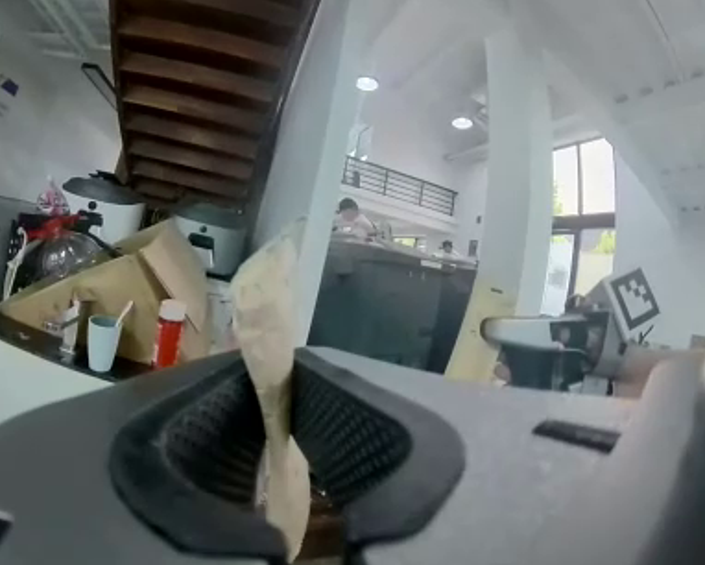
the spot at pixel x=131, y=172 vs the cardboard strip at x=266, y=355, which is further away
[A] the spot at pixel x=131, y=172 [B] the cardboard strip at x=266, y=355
A
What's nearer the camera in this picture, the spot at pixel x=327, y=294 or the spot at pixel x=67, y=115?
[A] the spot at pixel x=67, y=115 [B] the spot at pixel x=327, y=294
B
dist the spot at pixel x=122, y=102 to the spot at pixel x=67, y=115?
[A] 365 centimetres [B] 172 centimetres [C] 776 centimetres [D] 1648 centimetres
B
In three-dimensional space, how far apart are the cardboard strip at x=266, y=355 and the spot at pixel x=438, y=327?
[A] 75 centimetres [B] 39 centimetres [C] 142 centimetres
C
